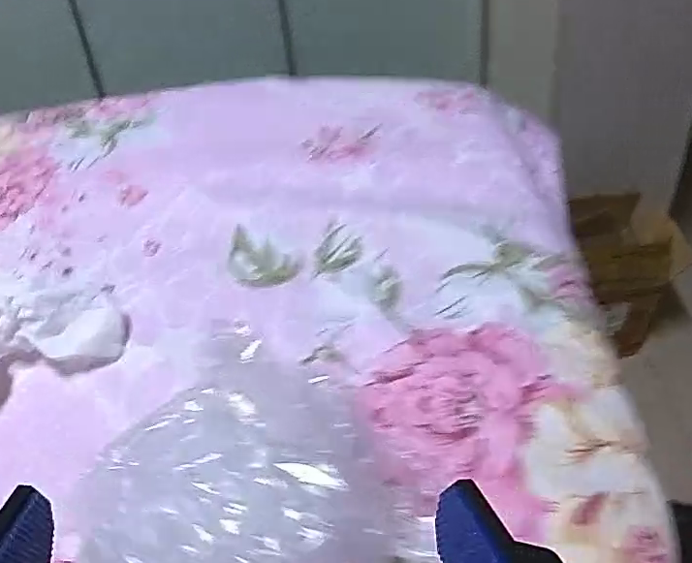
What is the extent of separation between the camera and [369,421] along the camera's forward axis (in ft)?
0.642

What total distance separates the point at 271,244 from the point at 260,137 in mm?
102

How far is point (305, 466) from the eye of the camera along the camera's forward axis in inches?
4.90

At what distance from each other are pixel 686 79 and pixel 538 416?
0.948 m

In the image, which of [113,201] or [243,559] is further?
[113,201]

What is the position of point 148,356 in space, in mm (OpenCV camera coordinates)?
(-77, 29, 224)

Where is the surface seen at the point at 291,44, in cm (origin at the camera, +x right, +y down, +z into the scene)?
(-8.7, -43.7, 103.4)

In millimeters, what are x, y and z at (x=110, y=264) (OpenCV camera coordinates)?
(-110, -10, 266)

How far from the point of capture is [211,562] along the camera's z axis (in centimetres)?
10.9

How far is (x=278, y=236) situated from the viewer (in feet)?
0.890

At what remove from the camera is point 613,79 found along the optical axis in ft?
2.840

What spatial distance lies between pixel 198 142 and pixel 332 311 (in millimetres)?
160

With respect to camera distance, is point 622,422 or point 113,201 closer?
point 622,422

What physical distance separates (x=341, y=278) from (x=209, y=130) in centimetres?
15.7

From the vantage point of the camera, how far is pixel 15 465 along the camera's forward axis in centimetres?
18.8

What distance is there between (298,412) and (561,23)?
2.794ft

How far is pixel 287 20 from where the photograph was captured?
39.39 inches

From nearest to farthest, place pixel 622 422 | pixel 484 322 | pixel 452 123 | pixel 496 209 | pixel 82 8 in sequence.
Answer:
1. pixel 622 422
2. pixel 484 322
3. pixel 496 209
4. pixel 452 123
5. pixel 82 8

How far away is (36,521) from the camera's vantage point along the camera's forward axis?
0.093m

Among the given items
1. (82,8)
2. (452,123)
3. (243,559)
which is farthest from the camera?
(82,8)

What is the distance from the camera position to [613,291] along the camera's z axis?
95.5 centimetres

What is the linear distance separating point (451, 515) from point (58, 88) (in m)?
1.125

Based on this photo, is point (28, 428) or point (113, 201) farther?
point (113, 201)
